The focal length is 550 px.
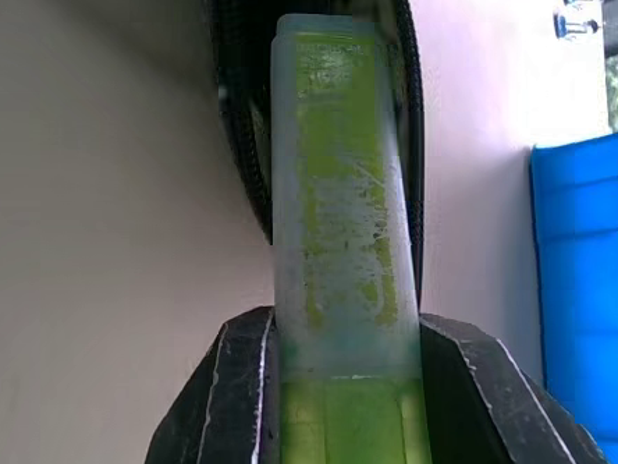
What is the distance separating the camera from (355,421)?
8.0 centimetres

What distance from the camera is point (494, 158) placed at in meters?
0.367

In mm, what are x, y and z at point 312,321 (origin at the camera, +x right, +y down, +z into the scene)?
(1, 14, 87)

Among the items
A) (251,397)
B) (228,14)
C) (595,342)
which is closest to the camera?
(251,397)

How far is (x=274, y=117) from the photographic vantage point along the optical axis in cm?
11.0

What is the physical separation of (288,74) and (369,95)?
1.6 centimetres

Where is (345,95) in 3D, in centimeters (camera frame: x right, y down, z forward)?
(0.7, -2.6, 10.8)

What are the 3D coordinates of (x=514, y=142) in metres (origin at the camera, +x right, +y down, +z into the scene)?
(0.146, -0.063, 0.396)

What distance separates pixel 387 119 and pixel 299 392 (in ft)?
0.183

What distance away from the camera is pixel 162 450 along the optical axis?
0.059 meters

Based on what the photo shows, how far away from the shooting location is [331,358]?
0.275 ft

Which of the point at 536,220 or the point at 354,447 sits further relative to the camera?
the point at 536,220

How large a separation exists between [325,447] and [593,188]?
1.212 feet

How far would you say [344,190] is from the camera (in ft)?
0.322

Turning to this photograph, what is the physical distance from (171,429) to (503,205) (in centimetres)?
34.1

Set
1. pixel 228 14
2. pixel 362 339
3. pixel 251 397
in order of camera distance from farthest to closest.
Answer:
pixel 228 14 → pixel 362 339 → pixel 251 397

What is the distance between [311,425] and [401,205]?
4.2cm

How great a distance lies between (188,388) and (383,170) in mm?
53

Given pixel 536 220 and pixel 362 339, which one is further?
pixel 536 220

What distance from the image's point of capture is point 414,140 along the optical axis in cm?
11.7

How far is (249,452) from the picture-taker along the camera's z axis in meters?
0.057

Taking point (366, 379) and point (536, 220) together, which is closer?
point (366, 379)

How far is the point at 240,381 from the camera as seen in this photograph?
6.9cm
